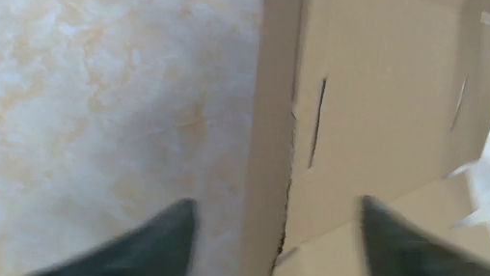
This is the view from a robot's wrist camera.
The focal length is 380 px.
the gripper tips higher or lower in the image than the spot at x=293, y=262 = higher
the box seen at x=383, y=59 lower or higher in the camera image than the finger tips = higher
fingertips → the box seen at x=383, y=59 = 0.174 meters
